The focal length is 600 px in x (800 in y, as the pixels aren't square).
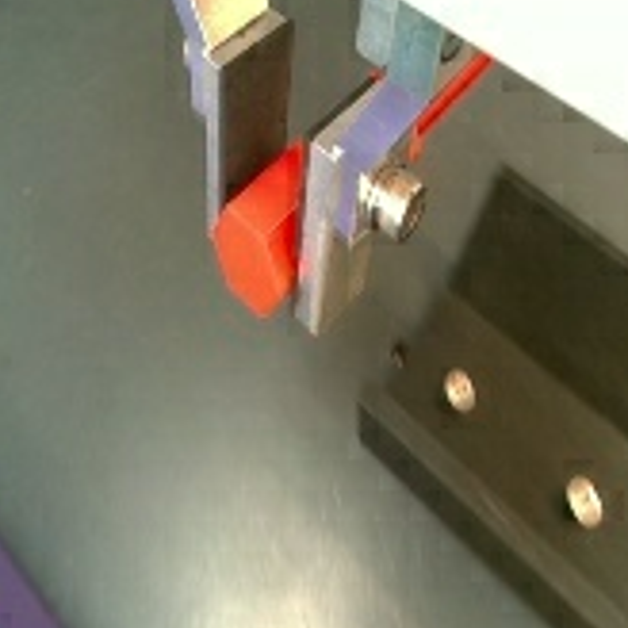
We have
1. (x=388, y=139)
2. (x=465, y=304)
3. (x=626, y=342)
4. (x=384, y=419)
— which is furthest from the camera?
(x=465, y=304)

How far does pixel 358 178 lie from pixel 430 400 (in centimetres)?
12.9

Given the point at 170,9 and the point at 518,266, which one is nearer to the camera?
the point at 518,266

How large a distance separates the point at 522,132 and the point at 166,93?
16.1cm

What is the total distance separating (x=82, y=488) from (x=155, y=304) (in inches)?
2.64

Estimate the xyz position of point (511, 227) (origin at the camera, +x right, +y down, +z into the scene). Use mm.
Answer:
(70, -23, 225)

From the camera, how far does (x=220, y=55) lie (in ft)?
0.440

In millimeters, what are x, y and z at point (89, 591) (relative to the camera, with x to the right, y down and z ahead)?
(-90, 84, 228)

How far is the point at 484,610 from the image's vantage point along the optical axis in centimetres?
21.8

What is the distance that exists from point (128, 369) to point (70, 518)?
0.053m

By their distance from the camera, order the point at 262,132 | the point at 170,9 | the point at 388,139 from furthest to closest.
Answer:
1. the point at 170,9
2. the point at 262,132
3. the point at 388,139

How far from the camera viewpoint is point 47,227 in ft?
0.901

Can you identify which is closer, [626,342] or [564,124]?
[626,342]

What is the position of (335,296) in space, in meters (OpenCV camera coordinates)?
(0.005, -0.003, 0.139)

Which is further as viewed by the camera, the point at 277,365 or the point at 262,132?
the point at 277,365

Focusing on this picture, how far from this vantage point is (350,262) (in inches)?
5.38

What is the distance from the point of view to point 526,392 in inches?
9.12

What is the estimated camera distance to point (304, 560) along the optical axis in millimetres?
227

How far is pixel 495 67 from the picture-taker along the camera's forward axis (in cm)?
27.8

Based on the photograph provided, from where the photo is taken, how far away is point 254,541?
0.230 meters

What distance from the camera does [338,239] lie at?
12.7 centimetres

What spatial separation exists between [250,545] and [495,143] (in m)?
0.162

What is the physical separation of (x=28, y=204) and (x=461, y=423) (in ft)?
0.690
